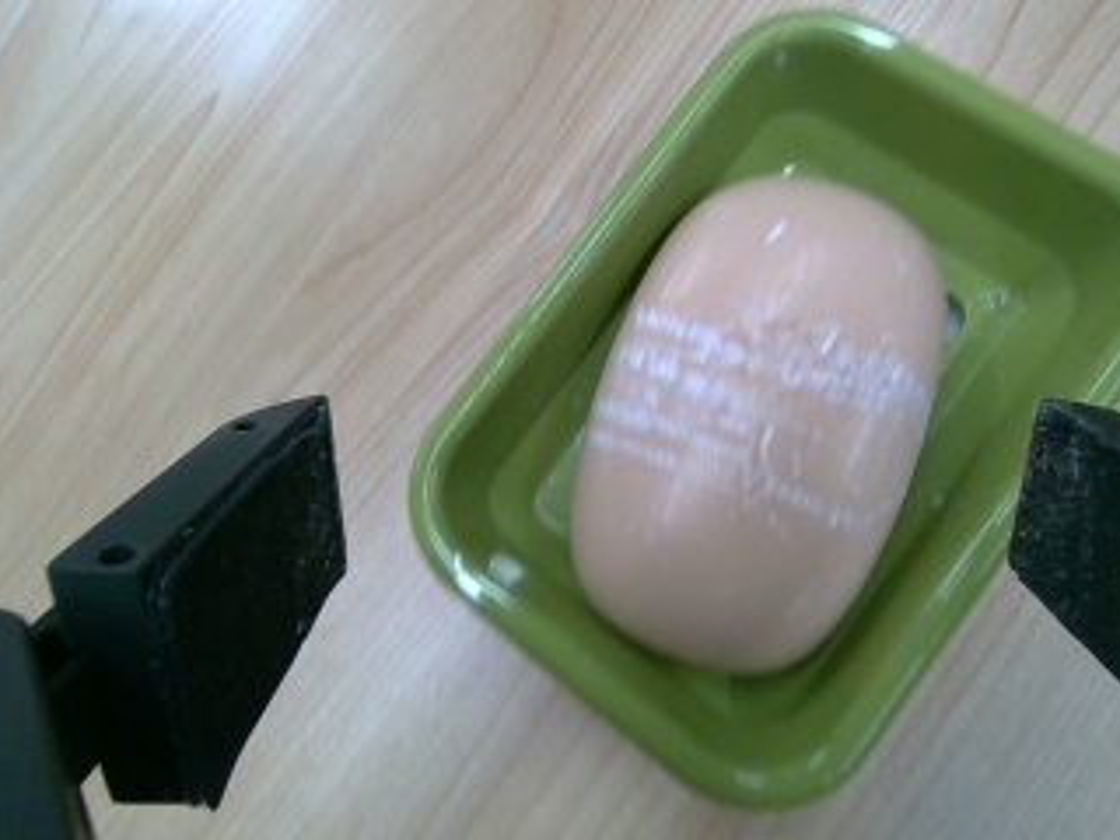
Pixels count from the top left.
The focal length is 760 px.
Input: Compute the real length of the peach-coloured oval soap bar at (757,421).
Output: around 9.1 cm
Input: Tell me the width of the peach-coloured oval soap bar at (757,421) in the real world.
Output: around 5.6 cm
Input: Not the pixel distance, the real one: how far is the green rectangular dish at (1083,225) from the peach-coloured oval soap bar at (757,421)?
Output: around 7.1 cm
